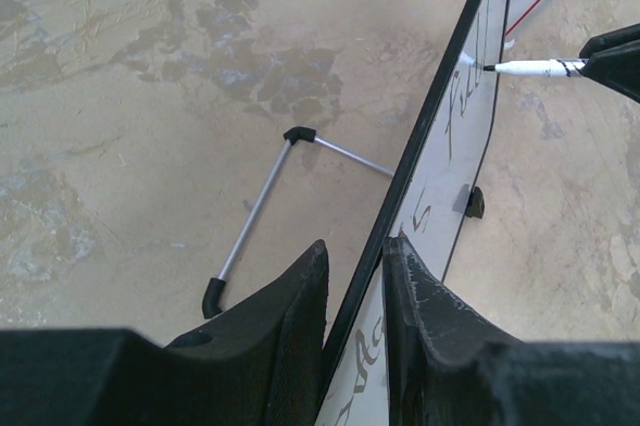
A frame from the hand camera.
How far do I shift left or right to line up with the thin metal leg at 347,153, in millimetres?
left 25 mm
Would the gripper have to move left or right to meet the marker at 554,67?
right
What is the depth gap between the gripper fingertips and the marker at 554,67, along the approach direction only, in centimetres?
12.5 cm
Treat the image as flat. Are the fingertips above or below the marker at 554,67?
below
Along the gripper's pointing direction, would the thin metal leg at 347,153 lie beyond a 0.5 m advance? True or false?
false
